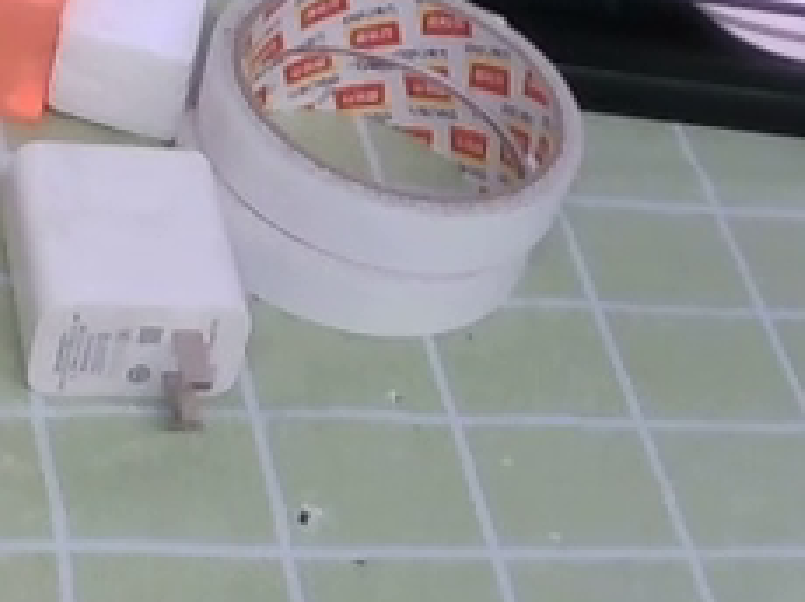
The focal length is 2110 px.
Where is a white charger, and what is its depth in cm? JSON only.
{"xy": [124, 267], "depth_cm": 44.8}
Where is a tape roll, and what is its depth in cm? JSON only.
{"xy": [358, 43], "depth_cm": 53.8}
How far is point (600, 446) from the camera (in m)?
0.492
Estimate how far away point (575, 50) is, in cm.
57.1
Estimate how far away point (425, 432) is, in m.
0.478
